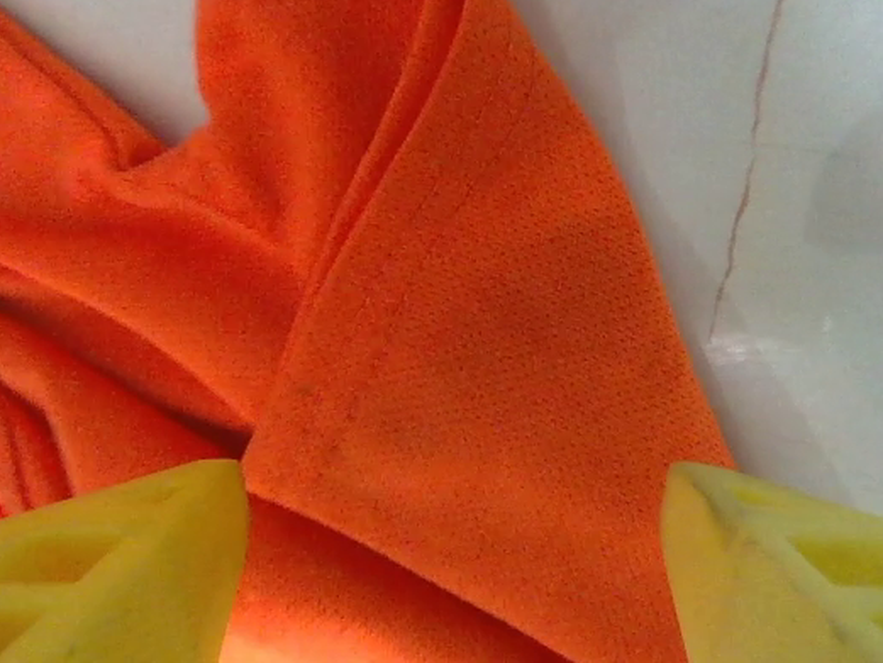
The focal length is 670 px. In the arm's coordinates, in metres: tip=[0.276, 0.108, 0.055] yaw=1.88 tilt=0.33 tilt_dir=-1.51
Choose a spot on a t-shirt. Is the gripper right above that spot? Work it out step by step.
T-shirt: pixel (416, 273)
Spot straight below the gripper: (502, 395)
Error right in the image: about -0.016 m
Error up in the image: about 0.021 m
Image right, in the arm's axes = (cos(yaw), sin(yaw)) = (cos(1.88), sin(1.88)) = (-0.304, 0.953)
Image up, in the arm's axes = (-sin(yaw), cos(yaw)) = (-0.953, -0.304)
Move = error right * image right + error up * image up = -0.016 * (-0.304, 0.953) + 0.021 * (-0.953, -0.304) = (-0.015, -0.022) m
New position = tip + move = (0.276, 0.108) + (-0.015, -0.022) = (0.261, 0.086) m
Distance to move = sqrt((-0.015)^2 + (-0.022)^2) = 0.027 m
Lined up (within 0.02 m)? 0.027 >= 0.02, so no
